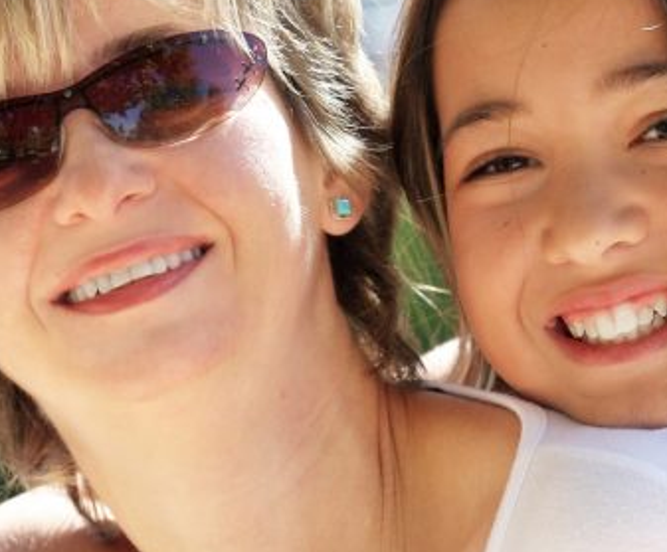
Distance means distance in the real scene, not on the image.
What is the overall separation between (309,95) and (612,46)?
439 millimetres

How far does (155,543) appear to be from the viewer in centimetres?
273

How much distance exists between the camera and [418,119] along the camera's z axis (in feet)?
9.40

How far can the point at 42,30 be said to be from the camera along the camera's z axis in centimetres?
246

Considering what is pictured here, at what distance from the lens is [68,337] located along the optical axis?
2489 millimetres

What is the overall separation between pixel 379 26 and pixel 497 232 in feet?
4.66

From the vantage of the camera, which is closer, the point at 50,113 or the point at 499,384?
the point at 50,113

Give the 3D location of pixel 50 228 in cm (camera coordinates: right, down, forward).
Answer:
(-36, -6, 249)

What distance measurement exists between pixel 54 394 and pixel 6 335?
0.10 meters

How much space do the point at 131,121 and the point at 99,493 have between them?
0.62 metres

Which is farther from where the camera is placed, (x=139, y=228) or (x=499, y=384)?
(x=499, y=384)

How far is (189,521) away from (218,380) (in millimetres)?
231

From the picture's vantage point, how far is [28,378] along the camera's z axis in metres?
2.60

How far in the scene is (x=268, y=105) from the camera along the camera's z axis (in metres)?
2.62

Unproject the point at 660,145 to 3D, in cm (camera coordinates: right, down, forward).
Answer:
(44, -18, 259)

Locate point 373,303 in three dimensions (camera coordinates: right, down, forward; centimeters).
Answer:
(6, 4, 293)

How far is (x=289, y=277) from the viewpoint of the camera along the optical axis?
258 cm

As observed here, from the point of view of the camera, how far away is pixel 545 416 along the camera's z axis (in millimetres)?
2639

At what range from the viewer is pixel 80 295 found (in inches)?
98.5

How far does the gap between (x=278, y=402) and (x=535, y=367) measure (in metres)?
0.38
